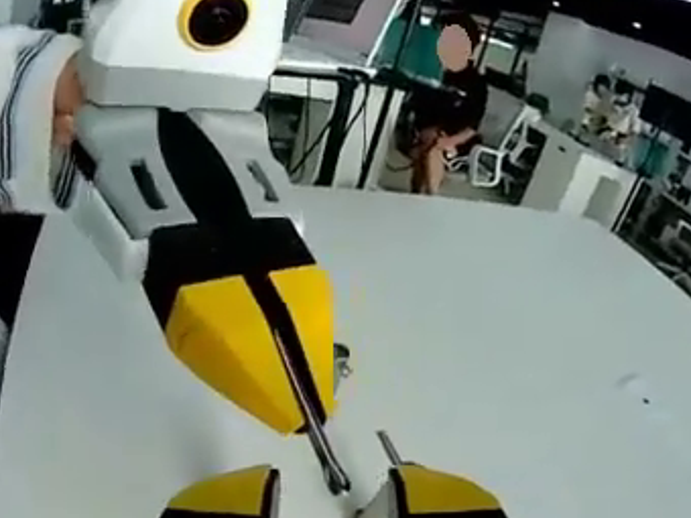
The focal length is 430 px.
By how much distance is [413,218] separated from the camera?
24.64 inches

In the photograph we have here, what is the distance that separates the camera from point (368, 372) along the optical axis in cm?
32.8

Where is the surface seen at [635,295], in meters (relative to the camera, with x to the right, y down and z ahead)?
(0.516, 0.057, 0.645)

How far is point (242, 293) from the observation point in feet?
0.38

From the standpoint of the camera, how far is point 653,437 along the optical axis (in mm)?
336

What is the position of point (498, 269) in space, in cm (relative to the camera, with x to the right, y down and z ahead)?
(20.7, 1.2, 55.9)

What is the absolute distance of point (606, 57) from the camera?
170.04 inches

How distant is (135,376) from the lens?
26.0 cm

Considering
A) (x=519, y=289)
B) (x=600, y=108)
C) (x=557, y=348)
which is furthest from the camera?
(x=600, y=108)

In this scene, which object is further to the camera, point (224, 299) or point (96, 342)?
point (96, 342)

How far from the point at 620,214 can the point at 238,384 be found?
4151 millimetres

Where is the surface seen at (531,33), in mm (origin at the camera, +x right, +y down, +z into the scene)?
(2611, -3126, 5029)

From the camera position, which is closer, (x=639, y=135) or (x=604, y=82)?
(x=639, y=135)

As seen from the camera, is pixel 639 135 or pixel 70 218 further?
pixel 639 135

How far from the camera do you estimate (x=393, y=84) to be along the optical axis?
1.82m

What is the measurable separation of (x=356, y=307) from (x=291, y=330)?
0.902ft

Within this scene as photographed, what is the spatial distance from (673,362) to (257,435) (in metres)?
0.58

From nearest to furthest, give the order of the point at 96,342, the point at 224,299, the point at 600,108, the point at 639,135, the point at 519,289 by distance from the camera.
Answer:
the point at 224,299 < the point at 96,342 < the point at 519,289 < the point at 639,135 < the point at 600,108

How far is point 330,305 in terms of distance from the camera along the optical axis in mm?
136

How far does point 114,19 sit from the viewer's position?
111 millimetres

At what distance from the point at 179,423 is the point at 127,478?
5.2cm

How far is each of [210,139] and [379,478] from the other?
217mm

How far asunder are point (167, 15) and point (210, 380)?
11.7 centimetres
